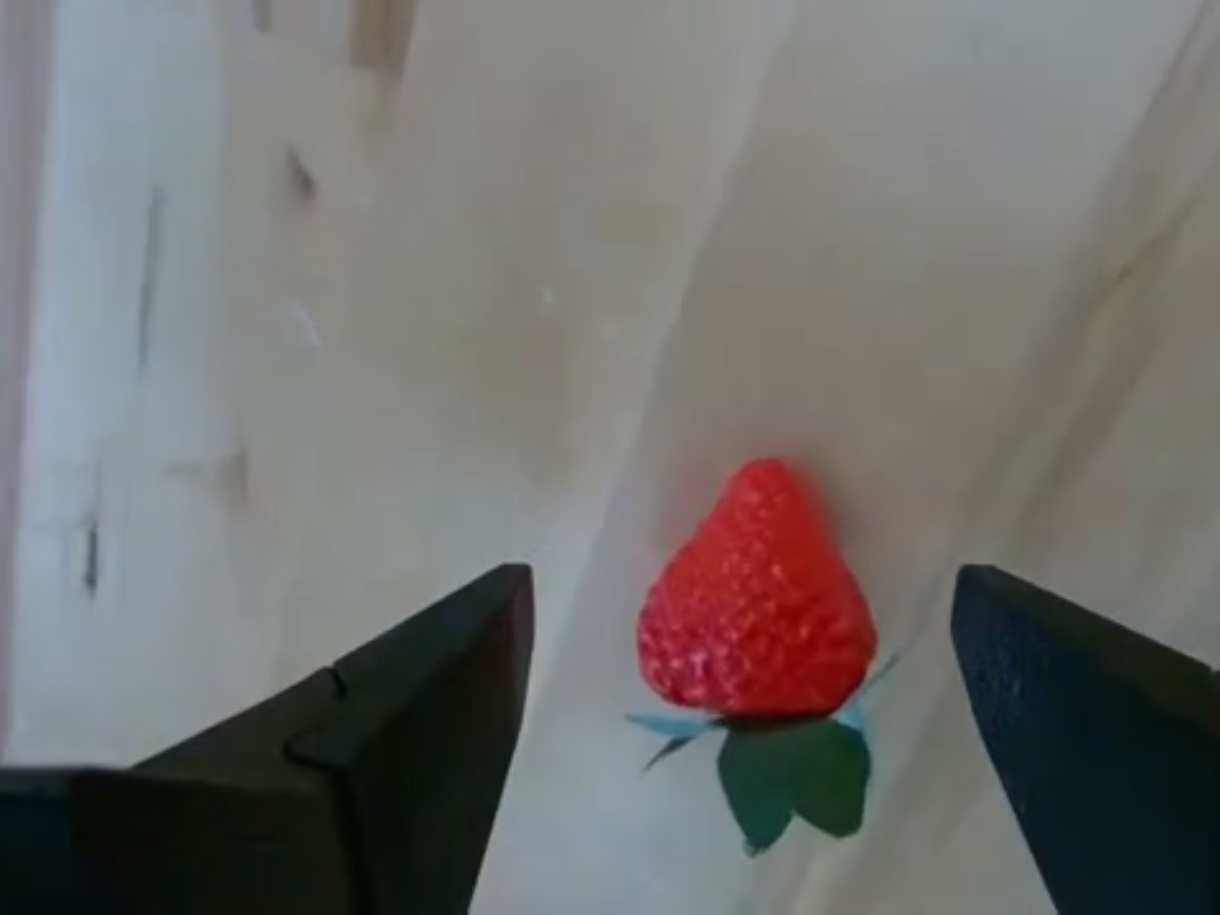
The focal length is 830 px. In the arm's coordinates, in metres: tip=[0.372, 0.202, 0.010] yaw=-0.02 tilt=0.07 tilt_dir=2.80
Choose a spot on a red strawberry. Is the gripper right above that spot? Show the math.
Red strawberry: at (756, 598)
Going straight down, the gripper lands at: (763, 608)
Offset right in the picture ≈ -0.001 m
Offset up in the picture ≈ 0.005 m
Picture right, in the arm's axes = (cos(yaw), sin(yaw)) = (cos(-0.02), sin(-0.02)) = (1.000, -0.020)
Picture up, in the arm's axes = (-sin(yaw), cos(yaw)) = (0.020, 1.000)
Move = offset right * picture right + offset up * picture up = -0.001 * (1.000, -0.020) + 0.005 * (0.020, 1.000) = (-0.001, 0.005) m
New position = tip + move = (0.372, 0.202) + (-0.001, 0.005) = (0.371, 0.207) m
Length of the move = sqrt((-0.001)^2 + 0.005^2) = 0.005 m
Lined up (within 0.02 m)? 0.005 < 0.02, so yes
